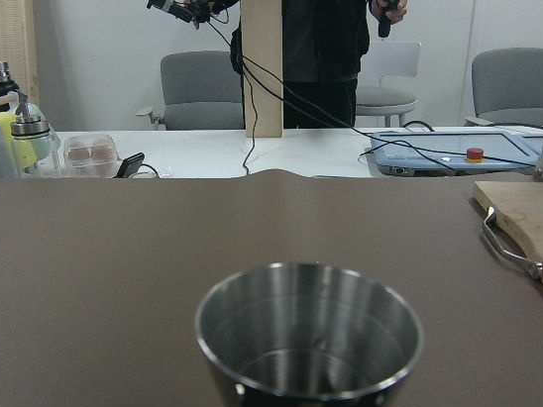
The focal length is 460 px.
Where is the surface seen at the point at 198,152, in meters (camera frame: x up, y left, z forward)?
(0.121, 0.171, 1.072)

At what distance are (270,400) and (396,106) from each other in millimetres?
1767

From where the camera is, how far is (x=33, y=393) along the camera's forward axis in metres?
0.261

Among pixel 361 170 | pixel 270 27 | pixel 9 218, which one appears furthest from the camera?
pixel 270 27

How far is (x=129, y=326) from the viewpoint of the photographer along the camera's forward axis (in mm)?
318

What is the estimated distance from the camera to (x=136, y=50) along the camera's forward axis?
2.358m

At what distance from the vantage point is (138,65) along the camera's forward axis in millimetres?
2386

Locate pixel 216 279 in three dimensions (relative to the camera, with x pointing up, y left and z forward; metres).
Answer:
(-0.061, 0.044, 0.371)

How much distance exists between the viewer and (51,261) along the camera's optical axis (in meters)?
0.402

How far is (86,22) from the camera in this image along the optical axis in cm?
229.4

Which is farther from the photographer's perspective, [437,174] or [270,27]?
[270,27]

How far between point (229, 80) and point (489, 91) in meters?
1.166

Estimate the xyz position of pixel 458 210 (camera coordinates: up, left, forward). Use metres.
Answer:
(-0.007, -0.194, 0.487)

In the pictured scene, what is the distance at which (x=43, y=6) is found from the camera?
2.258 m

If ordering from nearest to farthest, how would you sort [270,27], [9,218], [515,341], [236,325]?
[236,325] → [515,341] → [9,218] → [270,27]

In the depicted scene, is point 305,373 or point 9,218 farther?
point 9,218

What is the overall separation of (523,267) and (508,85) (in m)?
1.817

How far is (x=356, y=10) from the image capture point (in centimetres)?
141.3

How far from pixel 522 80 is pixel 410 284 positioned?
75.04 inches

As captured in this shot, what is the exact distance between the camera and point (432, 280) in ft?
1.198

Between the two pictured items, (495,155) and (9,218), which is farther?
(495,155)

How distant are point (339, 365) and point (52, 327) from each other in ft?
0.682

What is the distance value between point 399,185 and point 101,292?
1.182ft
